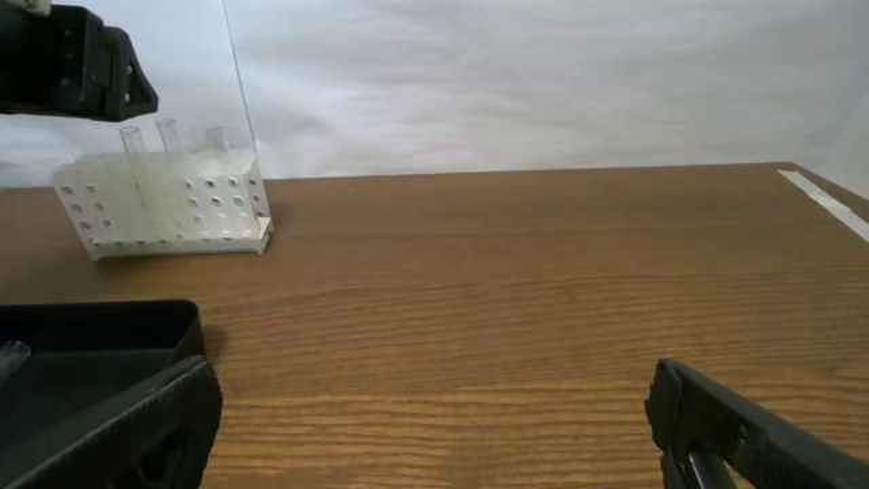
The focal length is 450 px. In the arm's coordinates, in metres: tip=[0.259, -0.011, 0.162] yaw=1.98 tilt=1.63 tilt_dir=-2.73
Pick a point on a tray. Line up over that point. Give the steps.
Tray: pixel (95, 341)
Going straight down, the gripper lands: below the picture
Gap right in the picture: about -0.268 m
Gap up in the picture: about 0.160 m
Picture right, in the arm's axes = (cos(yaw), sin(yaw)) = (cos(1.98), sin(1.98)) = (-0.398, 0.917)
Picture up, in the arm's axes = (-sin(yaw), cos(yaw)) = (-0.917, -0.398)
Move = gap right * picture right + gap up * picture up = -0.268 * (-0.398, 0.917) + 0.160 * (-0.917, -0.398) = (-0.040, -0.309) m
Goal = tip + move = (0.259, -0.011) + (-0.040, -0.309) = (0.219, -0.320) m
Distance to move = sqrt((-0.040)^2 + (-0.309)^2) = 0.312 m
Already lined up (within 0.02 m)? 0.312 >= 0.02, so no
